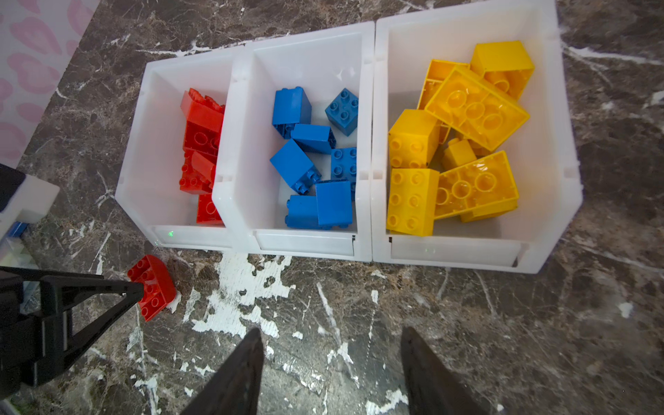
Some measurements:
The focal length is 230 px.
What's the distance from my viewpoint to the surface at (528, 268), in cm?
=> 17.1 cm
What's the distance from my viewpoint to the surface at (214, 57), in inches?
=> 9.0 in
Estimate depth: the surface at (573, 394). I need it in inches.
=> 7.0 in
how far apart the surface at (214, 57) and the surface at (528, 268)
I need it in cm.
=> 32.0 cm
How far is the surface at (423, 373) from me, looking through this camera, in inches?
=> 2.8 in
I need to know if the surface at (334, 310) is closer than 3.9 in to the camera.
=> no
